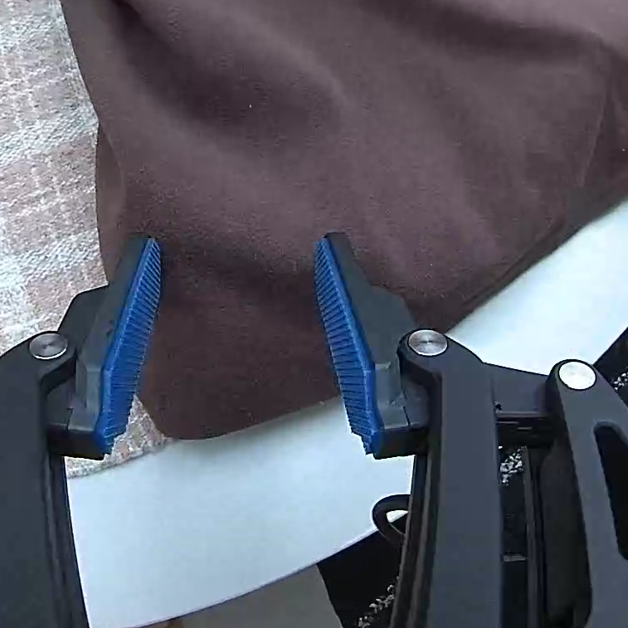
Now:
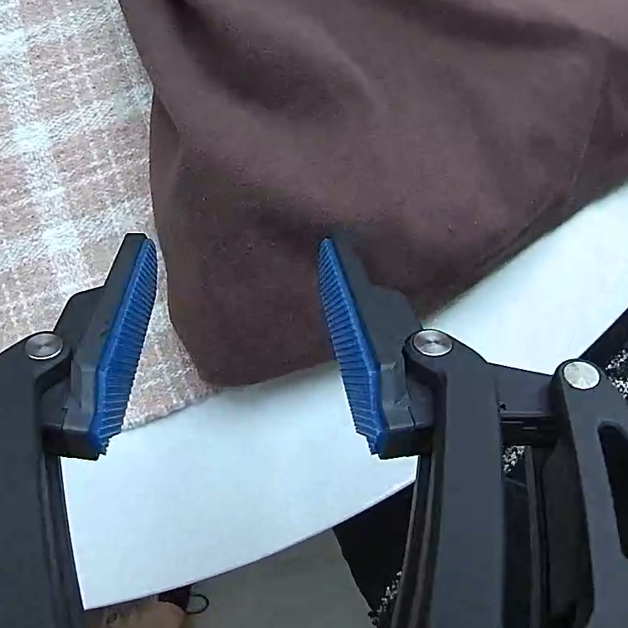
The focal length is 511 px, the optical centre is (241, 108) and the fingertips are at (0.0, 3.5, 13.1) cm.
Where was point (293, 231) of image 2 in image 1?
[260, 263]
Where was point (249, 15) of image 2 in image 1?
[208, 17]
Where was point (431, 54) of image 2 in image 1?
[415, 60]
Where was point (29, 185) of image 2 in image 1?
out of view
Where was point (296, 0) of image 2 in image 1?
[263, 0]
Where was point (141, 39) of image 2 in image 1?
[85, 50]
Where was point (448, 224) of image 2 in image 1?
[434, 259]
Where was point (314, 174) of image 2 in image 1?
[282, 200]
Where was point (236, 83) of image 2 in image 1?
[191, 98]
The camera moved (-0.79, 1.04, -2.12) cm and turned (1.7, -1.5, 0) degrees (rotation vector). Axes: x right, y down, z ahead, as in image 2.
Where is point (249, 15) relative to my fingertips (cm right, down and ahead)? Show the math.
In image 1: (208, 17)
Lens distortion: small
With the camera's turn undone = (208, 17) rotated by (-1.7, 1.5, 0) degrees = (222, 33)
Shift in x = 222 − 249 = -27 px
Pixels from centre = 222 − 241 = -19 px
Depth = (focal length × move right − pixels from centre × move ahead) / shift = (511 × (-0.79) − (-19) × (-2.12)) / (-27) = (-403.69 − 40.28) / (-27) = -443.97 / (-27) = 16.4 cm
Right of the camera = (x − centre x) × depth / focal length = (249 − 241) × 16.4 / 511 = 0.3 cm
Down from the camera = (y − centre y) × depth / focal length = (15 − 108) × 16.4 / 511 = -3.0 cm
Offset = (right, down, depth) − fingertips = (0.3, -3.0, 16.4) − (0.0, 3.5, 13.1) = (0.3, -6.5, 3.3) cm
Between the fingers? no
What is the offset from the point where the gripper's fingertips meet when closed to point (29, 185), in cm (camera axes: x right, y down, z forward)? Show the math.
In image 1: out of view, so can't triangulate
Depth by eye ≈ 15.3 cm
Right of the camera ≈ -6.8 cm
Down from the camera ≈ 2.5 cm
Offset = (right, down, depth) − fingertips = (-6.8, 2.5, 15.3) − (0.0, 3.5, 13.1) = (-6.8, -1.0, 2.2) cm
Between the fingers? no
